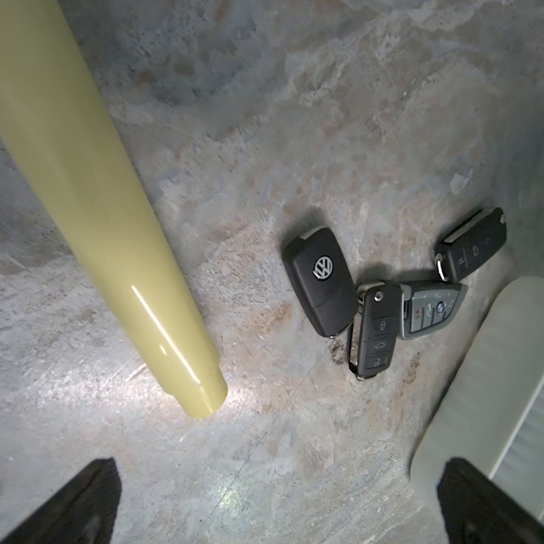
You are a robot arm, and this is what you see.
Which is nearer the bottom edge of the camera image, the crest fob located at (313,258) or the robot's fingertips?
the robot's fingertips

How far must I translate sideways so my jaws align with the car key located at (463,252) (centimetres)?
right by 13.6 cm

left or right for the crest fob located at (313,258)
right

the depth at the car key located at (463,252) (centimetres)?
23.9 cm

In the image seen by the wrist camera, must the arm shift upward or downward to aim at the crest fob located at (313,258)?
up

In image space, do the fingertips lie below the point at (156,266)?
yes

